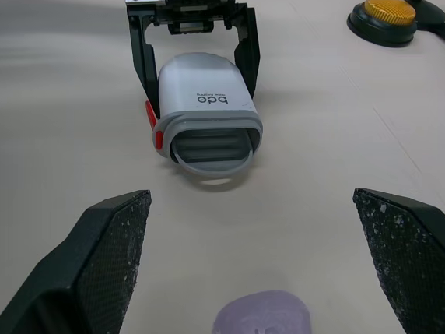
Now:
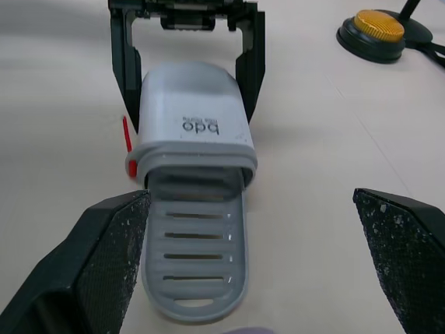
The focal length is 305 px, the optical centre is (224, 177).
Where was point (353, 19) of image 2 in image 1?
[363, 5]
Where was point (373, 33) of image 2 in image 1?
[384, 18]
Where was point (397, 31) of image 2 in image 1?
[408, 14]
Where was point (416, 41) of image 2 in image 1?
[429, 23]
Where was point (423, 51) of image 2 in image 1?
[436, 33]
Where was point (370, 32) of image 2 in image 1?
[381, 16]
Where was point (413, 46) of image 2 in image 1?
[425, 28]
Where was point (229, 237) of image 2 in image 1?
moved
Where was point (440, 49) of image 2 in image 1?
out of view
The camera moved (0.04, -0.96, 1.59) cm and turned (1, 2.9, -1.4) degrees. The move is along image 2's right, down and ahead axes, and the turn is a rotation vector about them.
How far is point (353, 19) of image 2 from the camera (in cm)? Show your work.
Same point in image 1: (363, 5)
Lens distortion: small
Corrected for the turn = (363, 5) rotated by (-1, -2.9, 1.4) degrees = (347, 19)
Shift in x = 347 - 353 = -6 px, too small to triangulate
Depth ≈ 36.5 cm
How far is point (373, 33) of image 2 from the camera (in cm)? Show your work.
Same point in image 1: (384, 18)
Lens distortion: small
Corrected for the turn = (384, 18) rotated by (-1, -2.9, 1.4) degrees = (367, 32)
Shift in x = 367 - 373 = -6 px, too small to triangulate
Depth ≈ 34.6 cm
